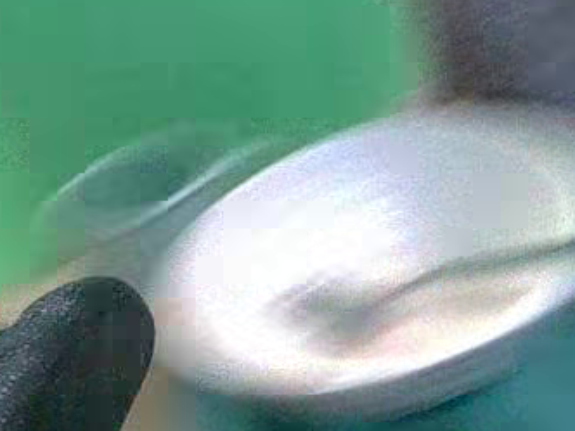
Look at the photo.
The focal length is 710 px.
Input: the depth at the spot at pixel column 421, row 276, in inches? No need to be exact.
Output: 10 inches
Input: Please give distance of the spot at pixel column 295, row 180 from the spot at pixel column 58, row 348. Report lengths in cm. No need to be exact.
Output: 23 centimeters
